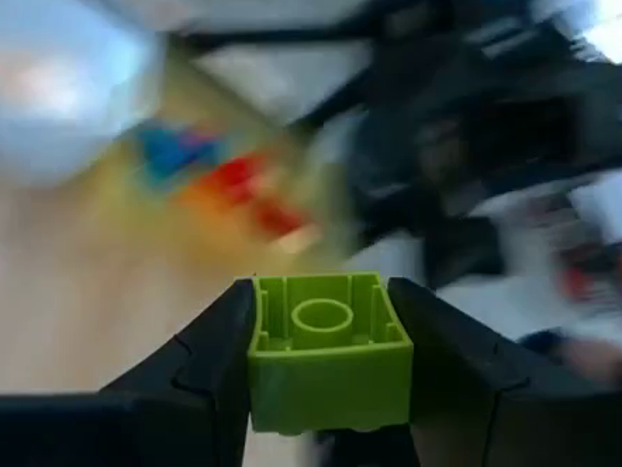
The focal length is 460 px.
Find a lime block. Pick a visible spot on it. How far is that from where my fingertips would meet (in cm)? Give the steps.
Where the fingertips would meet: at (324, 297), depth ≈ 11.0 cm
Lime block: at (329, 352), depth ≈ 8.1 cm
Ahead = object depth − fingertip depth = 8.1 − 11.0 = -2.9 cm
Right of the fingertips ≈ -0.2 cm
Down from the fingertips ≈ 0.5 cm
Distance = √(ahead² + right² + down²) = √((-2.9)² + (-0.2)² + 0.5²) = 2.9 cm
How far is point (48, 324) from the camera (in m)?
0.273
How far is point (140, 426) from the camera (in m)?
0.039
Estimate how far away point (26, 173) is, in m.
0.314
